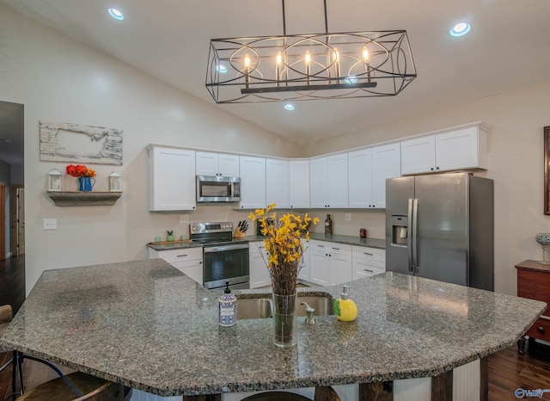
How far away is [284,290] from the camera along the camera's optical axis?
108 cm

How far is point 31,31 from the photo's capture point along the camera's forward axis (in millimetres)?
3318

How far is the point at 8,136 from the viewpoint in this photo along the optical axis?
508cm

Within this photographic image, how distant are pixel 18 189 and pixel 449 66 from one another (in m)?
10.8

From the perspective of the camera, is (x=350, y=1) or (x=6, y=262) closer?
(x=350, y=1)

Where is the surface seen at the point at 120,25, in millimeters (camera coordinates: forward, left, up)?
(3027, 1698, 1925)

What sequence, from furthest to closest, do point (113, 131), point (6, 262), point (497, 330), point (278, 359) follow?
point (6, 262) → point (113, 131) → point (497, 330) → point (278, 359)

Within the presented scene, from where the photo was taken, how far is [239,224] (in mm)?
4875

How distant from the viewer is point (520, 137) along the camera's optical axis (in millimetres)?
3039

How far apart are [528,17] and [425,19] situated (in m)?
0.76

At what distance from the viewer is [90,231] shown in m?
3.63

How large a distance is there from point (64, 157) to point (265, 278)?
329 cm

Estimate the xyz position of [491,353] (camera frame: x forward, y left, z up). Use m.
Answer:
(1.08, -0.85, -0.60)

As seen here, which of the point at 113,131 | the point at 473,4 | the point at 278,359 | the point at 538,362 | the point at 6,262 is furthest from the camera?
the point at 6,262

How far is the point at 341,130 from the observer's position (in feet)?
16.0

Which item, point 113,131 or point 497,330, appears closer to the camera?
point 497,330

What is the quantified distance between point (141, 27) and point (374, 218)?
3.98 m

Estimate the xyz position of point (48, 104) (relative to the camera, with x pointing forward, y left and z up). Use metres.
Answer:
(3.38, 2.79, 1.18)

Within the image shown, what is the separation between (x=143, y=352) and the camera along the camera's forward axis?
107 centimetres

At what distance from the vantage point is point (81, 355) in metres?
1.06

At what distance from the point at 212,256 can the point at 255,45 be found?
9.10 ft

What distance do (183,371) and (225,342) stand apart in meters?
0.24

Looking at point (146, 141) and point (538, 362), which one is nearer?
point (538, 362)
